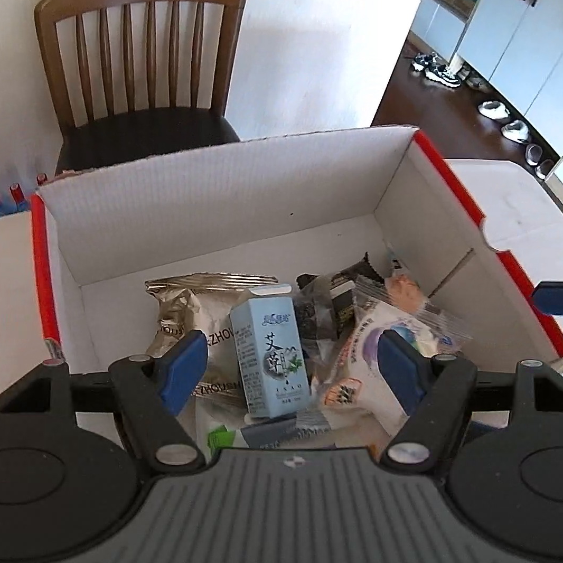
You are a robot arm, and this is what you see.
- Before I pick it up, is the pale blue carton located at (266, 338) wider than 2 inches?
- no
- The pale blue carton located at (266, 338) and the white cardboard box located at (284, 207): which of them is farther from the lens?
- the white cardboard box
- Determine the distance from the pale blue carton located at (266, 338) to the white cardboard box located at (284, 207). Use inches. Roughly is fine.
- around 5 inches
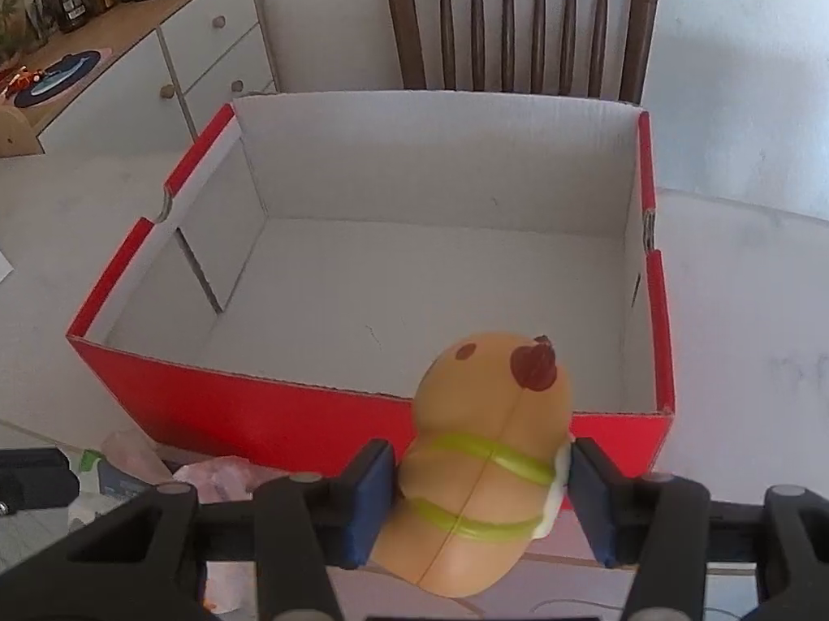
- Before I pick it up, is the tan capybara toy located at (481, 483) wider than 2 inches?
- no
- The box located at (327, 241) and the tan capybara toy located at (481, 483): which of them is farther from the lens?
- the box
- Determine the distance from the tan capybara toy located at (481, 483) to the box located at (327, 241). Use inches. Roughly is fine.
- around 13 inches
